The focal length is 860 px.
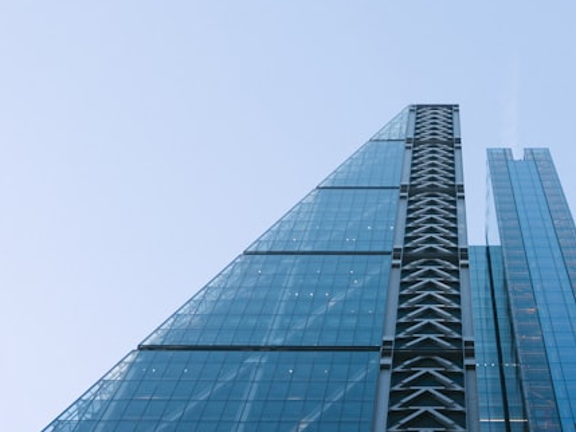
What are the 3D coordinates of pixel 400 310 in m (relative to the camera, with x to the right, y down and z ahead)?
(7.71, 6.49, 58.11)

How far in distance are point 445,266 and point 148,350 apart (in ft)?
74.5

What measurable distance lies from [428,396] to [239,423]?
35.1 feet

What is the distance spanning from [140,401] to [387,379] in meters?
14.2

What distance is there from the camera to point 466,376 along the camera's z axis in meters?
48.1

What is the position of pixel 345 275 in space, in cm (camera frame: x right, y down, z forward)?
(433, 446, 6377)

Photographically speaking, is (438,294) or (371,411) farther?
(438,294)

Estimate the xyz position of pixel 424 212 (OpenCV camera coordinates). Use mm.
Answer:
(11808, -287, 73254)

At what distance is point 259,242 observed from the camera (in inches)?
2813

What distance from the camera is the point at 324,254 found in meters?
68.6

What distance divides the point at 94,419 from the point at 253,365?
9.70 meters

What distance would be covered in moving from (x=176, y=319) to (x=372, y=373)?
50.9ft

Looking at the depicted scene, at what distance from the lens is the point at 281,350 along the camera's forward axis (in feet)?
179

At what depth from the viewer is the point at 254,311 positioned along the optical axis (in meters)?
59.9

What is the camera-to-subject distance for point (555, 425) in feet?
251

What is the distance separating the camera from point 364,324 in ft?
186

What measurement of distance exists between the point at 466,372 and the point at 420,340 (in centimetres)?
476

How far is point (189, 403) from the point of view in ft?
163

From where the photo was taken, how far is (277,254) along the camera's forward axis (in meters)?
69.4
